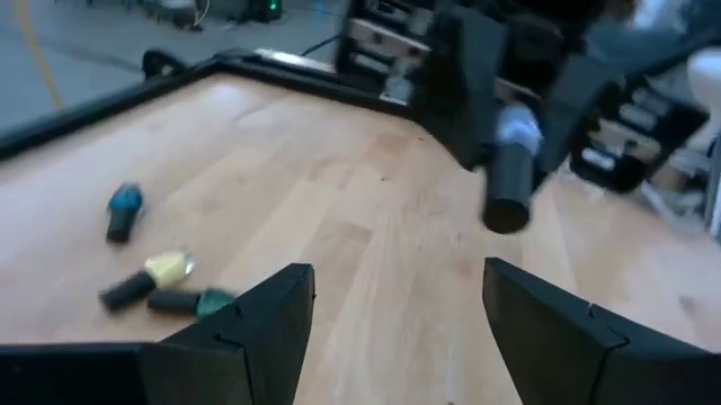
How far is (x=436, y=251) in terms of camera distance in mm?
332

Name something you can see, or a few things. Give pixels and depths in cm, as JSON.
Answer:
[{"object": "dark cap", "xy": [507, 201], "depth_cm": 11.1}]

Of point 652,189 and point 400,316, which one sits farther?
point 652,189

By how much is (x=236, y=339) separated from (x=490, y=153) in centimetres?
10.5

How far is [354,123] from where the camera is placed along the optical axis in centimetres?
53.0

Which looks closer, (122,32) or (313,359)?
(313,359)

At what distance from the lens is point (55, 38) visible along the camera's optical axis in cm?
296.6

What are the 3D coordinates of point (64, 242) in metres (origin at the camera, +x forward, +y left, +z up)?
(0.276, 0.228, -0.028)

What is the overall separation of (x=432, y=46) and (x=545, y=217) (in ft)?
0.99

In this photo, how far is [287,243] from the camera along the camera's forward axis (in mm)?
312

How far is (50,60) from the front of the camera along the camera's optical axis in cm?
259.9

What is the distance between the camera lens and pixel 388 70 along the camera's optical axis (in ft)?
0.66

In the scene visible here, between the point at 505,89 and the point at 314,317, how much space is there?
0.19 m

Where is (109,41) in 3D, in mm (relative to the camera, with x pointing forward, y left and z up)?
(3123, 2195, 1431)

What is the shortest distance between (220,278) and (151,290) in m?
0.04

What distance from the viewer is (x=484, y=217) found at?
0.12 m

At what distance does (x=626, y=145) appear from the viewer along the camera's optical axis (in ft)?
0.61

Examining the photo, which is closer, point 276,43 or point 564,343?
point 564,343
